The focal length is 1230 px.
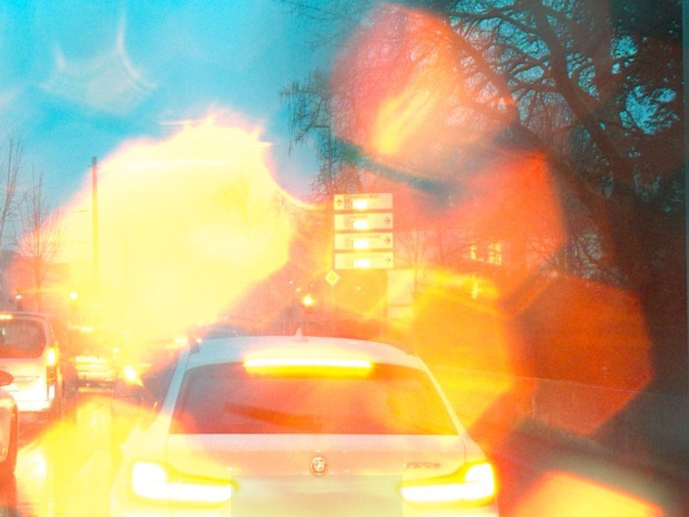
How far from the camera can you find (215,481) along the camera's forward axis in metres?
5.09

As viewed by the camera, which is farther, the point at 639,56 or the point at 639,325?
the point at 639,325

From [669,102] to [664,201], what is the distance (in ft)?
4.17

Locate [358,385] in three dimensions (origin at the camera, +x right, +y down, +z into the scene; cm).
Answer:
(6, 51, 524)

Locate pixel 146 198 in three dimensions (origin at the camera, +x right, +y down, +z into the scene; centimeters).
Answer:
(-102, -29, 627)

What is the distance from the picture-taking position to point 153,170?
245 inches

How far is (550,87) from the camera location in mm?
23600

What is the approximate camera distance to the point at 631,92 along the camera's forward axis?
16285 millimetres

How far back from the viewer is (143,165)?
20.1 ft

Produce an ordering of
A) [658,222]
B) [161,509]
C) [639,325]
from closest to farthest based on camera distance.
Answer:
[161,509], [658,222], [639,325]

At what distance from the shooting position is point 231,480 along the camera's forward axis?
16.7ft

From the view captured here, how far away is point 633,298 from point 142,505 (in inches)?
548

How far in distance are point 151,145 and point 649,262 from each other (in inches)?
472

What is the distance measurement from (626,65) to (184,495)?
11947 millimetres

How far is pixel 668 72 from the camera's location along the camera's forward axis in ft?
52.4

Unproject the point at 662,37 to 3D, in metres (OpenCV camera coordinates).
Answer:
(3.86, -2.56, 15.62)

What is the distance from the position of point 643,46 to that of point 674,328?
3.50 m

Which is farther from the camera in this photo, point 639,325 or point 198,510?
point 639,325

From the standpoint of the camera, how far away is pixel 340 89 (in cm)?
3103

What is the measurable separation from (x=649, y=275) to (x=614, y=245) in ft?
2.03

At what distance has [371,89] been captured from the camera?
31125 mm

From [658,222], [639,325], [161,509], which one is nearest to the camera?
[161,509]
